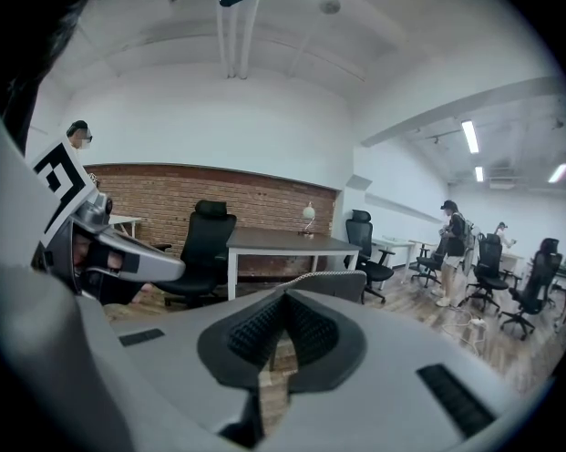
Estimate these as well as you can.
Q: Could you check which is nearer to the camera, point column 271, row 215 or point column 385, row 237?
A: point column 271, row 215
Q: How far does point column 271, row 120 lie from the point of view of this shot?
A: 1.41m
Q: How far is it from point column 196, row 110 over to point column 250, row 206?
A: 1.36m
